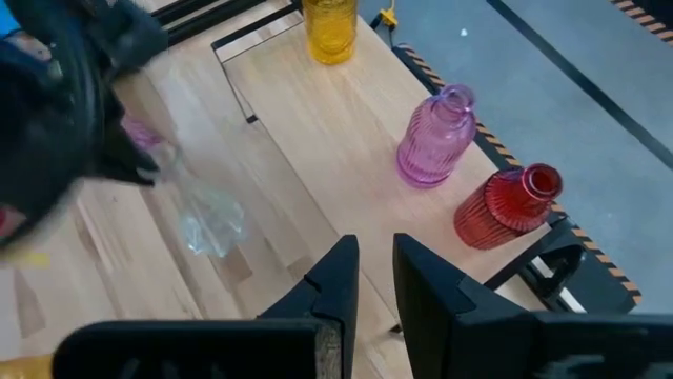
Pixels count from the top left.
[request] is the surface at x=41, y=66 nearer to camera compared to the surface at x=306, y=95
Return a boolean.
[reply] true
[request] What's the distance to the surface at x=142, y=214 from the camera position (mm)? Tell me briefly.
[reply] 521 millimeters or so.
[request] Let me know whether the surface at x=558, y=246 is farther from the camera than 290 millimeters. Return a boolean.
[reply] true
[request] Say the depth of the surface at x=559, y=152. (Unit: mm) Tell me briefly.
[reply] I'd say 1511 millimeters.
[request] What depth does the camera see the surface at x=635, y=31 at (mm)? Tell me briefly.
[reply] Approximately 1757 millimeters.
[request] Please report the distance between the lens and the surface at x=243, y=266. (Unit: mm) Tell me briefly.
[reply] Roughly 497 millimeters.
